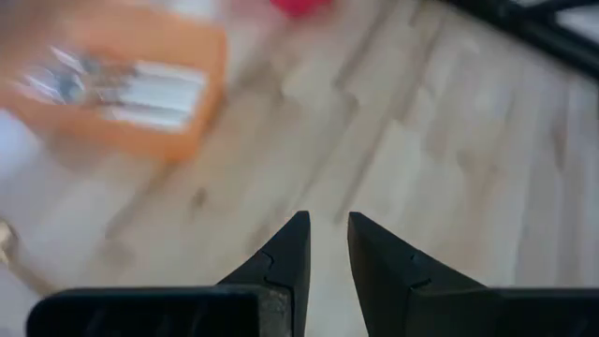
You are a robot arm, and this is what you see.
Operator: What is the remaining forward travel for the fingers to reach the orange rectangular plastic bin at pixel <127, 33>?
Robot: roughly 24.3 cm
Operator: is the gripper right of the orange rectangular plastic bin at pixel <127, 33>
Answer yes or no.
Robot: yes
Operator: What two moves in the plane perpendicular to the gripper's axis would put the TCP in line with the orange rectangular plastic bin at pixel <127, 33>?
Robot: 19.1 cm left and 8.4 cm up
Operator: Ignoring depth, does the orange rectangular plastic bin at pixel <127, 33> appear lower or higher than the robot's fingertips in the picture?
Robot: higher
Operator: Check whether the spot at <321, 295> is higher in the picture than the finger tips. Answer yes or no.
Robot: no
